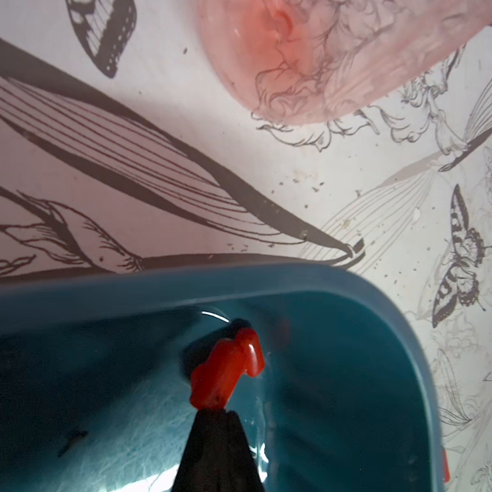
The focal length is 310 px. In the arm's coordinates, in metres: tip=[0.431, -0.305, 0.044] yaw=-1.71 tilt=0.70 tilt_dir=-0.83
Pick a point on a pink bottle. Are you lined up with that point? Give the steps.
Pink bottle: pixel (312, 46)
Spot straight below the gripper: (189, 400)
Offset right in the image: about 0.054 m
Offset up in the image: about 0.139 m
Image right, in the arm's axes = (cos(yaw), sin(yaw)) = (cos(-1.71), sin(-1.71)) = (-0.139, -0.990)
Image up, in the arm's axes = (-sin(yaw), cos(yaw)) = (0.990, -0.139)
Move = offset right * image right + offset up * image up = 0.054 * (-0.139, -0.990) + 0.139 * (0.990, -0.139) = (0.130, -0.073) m
New position = tip + move = (0.431, -0.305) + (0.130, -0.073) = (0.561, -0.378) m
Length of the move = sqrt(0.130^2 + (-0.073)^2) = 0.149 m
Lined up (within 0.02 m)? 0.149 >= 0.02, so no
